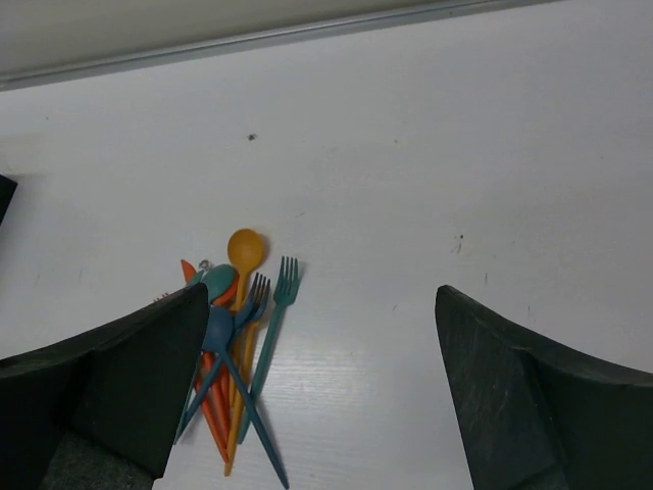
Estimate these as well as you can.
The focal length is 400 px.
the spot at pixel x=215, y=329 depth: 36.7 cm
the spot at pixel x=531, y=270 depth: 35.6 cm
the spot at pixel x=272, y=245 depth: 42.8 cm
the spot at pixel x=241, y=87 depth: 52.5 cm
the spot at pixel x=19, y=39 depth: 62.4 cm
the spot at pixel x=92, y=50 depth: 63.3 cm
